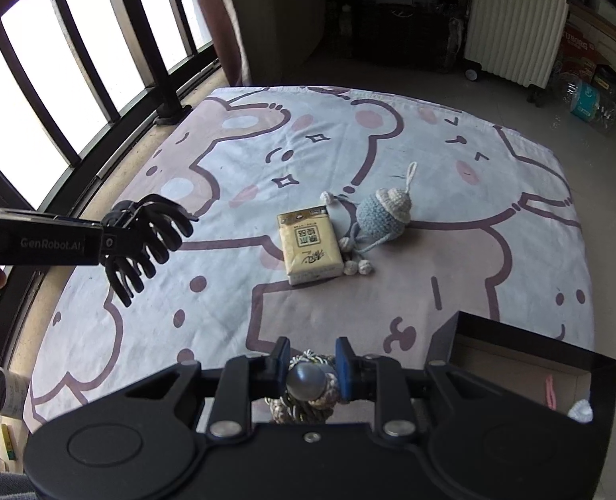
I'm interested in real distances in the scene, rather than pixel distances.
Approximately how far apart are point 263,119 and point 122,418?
50.1cm

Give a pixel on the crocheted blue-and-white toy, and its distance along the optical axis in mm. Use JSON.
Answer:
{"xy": [383, 217], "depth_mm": 284}

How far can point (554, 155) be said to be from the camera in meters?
0.38

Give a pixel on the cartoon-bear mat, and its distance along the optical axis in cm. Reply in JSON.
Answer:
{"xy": [349, 126], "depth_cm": 43.6}

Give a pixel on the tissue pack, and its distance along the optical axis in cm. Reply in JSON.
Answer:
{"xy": [311, 249], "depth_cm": 28.8}

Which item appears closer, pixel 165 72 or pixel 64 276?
pixel 64 276

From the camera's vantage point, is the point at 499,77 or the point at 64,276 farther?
the point at 499,77

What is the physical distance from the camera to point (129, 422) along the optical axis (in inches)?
1.92

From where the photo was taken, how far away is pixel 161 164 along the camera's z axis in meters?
0.45

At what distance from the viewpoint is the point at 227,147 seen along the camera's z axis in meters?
0.44

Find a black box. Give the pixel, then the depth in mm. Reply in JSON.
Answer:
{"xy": [524, 353], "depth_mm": 210}

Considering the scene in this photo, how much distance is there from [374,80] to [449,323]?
902mm

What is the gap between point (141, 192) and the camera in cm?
42.4

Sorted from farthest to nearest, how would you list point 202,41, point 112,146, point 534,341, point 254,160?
point 202,41 > point 112,146 > point 254,160 > point 534,341

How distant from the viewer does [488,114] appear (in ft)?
2.44

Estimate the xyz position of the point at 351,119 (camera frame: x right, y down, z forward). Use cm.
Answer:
(6.9, -21.3, 44.5)

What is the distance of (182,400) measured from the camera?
0.07 meters

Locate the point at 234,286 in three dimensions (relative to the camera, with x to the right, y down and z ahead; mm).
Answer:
(-78, 38, 306)

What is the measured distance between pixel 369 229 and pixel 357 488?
0.880ft

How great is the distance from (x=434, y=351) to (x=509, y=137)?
1.345 feet

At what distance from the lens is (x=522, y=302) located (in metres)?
0.26
